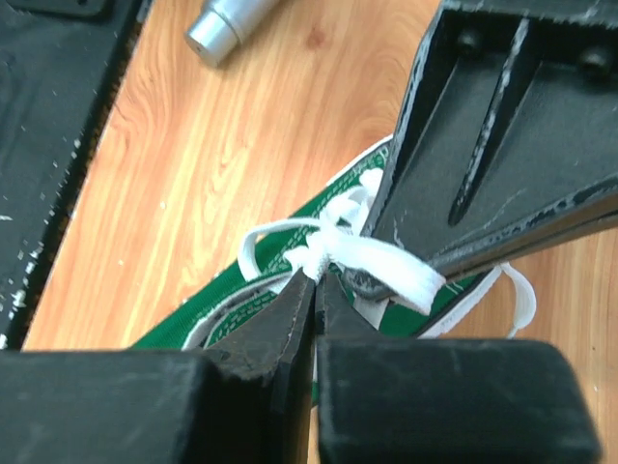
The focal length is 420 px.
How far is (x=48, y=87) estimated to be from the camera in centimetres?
27.2

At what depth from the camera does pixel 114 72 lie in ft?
0.90

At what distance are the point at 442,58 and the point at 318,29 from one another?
183 millimetres

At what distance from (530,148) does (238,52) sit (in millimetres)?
220

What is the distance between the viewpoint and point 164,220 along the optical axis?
242mm

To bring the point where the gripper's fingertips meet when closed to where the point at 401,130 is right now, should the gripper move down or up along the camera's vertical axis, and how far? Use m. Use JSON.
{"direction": "up", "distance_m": 0.044}

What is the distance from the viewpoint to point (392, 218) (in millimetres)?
114

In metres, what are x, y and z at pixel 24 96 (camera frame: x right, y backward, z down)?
(-0.180, -0.272, -0.086)

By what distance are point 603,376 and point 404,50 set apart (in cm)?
21.2

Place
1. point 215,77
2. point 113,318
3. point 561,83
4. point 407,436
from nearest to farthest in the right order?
point 407,436 < point 561,83 < point 113,318 < point 215,77

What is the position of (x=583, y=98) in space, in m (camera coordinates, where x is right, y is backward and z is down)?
(0.061, -0.087, -0.030)

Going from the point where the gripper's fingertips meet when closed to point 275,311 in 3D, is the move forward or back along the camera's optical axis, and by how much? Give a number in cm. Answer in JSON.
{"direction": "back", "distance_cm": 4.3}

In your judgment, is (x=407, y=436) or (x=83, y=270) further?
(x=83, y=270)

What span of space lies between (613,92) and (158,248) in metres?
0.22

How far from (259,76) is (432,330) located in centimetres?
18.2

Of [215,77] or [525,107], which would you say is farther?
[215,77]

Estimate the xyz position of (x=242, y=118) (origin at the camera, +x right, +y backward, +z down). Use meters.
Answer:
(-0.040, -0.254, -0.069)

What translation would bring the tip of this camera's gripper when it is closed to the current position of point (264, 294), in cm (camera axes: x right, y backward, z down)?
(-1.9, -0.4, 0.6)

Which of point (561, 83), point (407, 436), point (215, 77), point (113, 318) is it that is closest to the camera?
point (407, 436)

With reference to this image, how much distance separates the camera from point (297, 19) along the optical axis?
268 millimetres

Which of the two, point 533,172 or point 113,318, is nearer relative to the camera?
point 533,172

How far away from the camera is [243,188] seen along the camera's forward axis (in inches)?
9.51

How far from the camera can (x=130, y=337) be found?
0.744 feet

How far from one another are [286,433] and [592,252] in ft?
0.69

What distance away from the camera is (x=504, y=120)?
9.6 centimetres

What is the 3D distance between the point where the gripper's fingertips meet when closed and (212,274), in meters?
0.10

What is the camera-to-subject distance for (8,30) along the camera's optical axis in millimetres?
284
